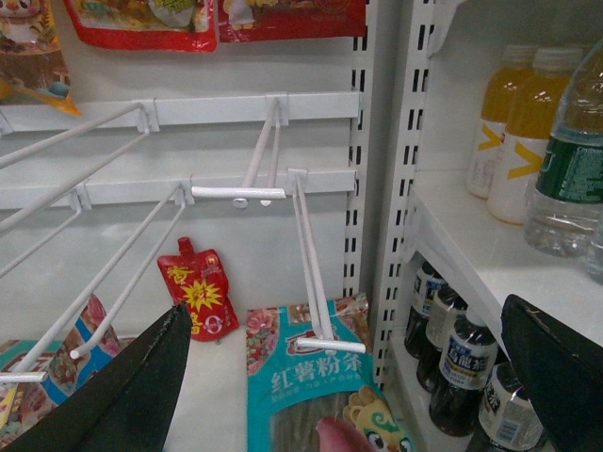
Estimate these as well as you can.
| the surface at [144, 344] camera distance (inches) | 3.2 |
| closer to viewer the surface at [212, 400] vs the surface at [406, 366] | surface at [212, 400] |
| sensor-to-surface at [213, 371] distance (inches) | 22.2 |
